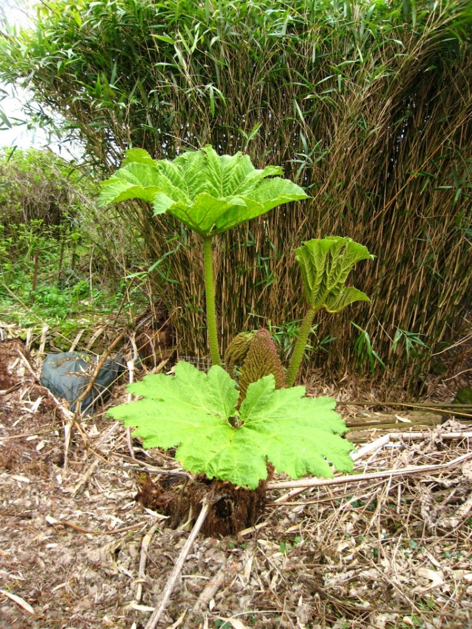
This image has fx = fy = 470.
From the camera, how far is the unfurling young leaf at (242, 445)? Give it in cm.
138.9

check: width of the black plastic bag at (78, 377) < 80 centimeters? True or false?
True.

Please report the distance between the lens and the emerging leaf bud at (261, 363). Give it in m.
1.672

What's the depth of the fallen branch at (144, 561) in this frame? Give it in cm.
156.6

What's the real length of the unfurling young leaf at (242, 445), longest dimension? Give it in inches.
29.0

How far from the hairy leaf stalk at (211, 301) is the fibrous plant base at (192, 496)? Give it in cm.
69.0

